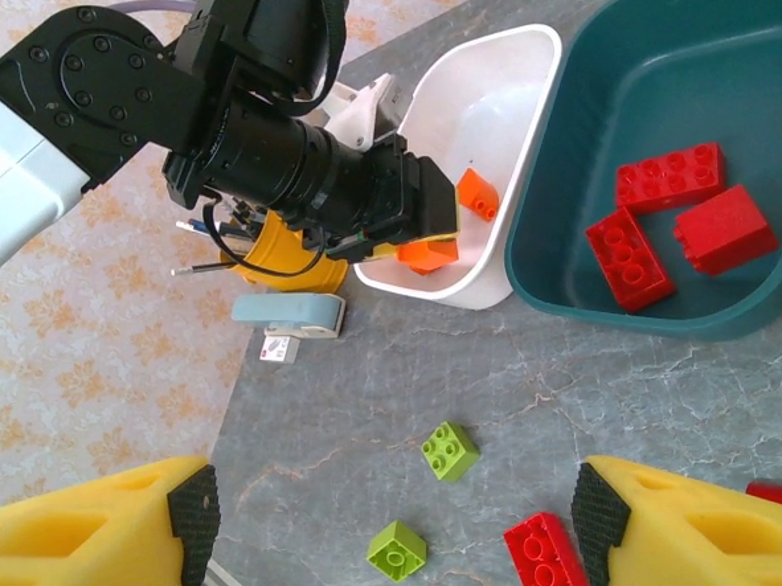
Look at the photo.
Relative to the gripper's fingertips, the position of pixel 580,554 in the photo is lower.
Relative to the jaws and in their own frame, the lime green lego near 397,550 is 0.3 cm to the right, 26.8 cm down and 18.6 cm forward.
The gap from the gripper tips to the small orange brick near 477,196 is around 37.7 cm.
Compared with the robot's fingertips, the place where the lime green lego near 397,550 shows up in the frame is lower.
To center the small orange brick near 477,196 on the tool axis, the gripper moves 7.2 cm to the right and 5.4 cm down.
